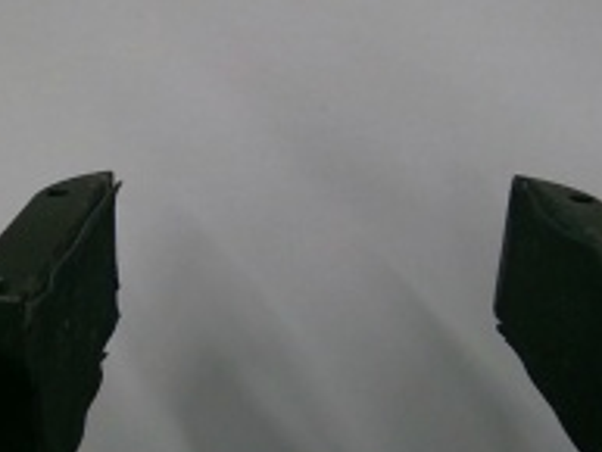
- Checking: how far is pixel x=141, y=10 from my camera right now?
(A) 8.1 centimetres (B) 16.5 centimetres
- (B)
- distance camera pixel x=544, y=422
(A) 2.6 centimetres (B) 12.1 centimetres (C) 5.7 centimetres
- (B)
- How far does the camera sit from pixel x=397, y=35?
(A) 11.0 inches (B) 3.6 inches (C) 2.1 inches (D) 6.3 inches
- (D)
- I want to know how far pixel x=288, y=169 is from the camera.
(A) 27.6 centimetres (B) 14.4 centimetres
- (B)
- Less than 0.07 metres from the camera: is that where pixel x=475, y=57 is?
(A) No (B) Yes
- (A)
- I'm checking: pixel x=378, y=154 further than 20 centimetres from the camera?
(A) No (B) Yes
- (A)
